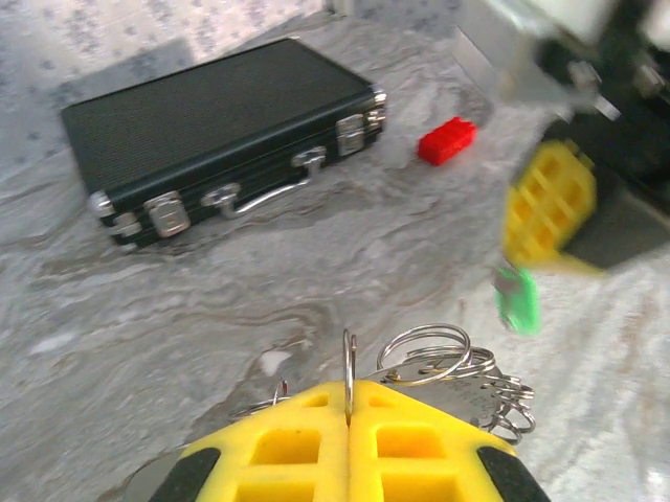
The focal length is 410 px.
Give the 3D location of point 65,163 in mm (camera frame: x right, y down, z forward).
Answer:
(-327, -105, 484)

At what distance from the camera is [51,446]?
0.27m

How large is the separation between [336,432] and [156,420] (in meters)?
0.26

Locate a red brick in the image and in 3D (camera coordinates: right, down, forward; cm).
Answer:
(446, 138), at (11.4, -12.1, 43.8)

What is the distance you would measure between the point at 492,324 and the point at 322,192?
0.683ft

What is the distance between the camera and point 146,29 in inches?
21.99

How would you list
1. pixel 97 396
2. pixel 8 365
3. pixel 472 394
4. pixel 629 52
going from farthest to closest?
pixel 8 365 → pixel 97 396 → pixel 472 394 → pixel 629 52

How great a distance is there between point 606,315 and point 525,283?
152 millimetres

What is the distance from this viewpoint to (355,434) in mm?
68

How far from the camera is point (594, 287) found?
0.33m

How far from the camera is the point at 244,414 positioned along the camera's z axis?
27.6 cm

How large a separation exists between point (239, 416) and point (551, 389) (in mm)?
211

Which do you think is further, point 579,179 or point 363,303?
point 363,303

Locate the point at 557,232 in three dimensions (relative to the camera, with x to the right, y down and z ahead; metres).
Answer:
(0.091, -0.008, 0.171)

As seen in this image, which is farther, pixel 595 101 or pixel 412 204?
pixel 412 204

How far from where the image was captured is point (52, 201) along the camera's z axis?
438mm

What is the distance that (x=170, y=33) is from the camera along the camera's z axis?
588 mm

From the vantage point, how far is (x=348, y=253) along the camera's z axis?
14.40 inches

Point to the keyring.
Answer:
[449,361]
